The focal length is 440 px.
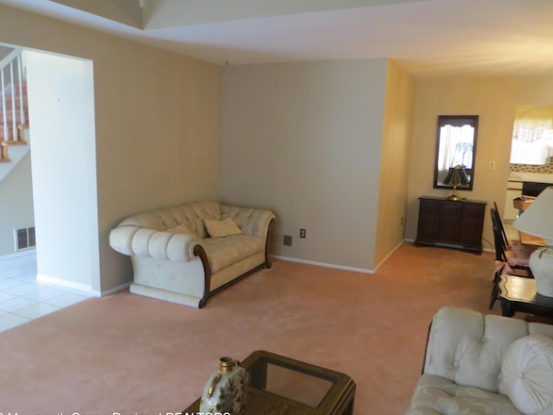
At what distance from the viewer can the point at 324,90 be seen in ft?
16.9

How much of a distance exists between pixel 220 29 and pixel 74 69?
1.42 meters

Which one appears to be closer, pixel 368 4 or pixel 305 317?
pixel 368 4

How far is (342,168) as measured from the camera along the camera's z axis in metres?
5.19

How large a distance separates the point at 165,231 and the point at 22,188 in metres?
2.48

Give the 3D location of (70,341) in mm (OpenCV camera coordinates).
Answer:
(-1526, 995, 3233)

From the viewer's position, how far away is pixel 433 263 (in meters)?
5.64

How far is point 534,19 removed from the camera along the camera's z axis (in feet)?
10.5

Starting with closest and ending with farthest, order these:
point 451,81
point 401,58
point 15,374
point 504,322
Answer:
point 504,322
point 15,374
point 401,58
point 451,81

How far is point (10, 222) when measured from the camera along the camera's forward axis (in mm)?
5332

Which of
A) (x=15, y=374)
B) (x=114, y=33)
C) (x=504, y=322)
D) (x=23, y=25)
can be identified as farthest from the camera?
(x=114, y=33)

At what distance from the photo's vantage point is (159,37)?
4057 millimetres

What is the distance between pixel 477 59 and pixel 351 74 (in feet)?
4.29

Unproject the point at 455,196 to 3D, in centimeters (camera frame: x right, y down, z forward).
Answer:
(256, -15, 639)

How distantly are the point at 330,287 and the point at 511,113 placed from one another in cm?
369

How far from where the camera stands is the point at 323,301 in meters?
4.24

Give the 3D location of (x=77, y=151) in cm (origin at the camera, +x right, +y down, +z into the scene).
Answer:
(-186, -52, 410)

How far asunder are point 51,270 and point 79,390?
2.23 m

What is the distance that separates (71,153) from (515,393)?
394cm

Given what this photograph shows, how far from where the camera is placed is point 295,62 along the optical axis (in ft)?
17.2

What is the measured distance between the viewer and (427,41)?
3.90 m

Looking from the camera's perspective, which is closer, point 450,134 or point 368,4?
point 368,4

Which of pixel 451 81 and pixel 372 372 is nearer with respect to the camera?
pixel 372 372
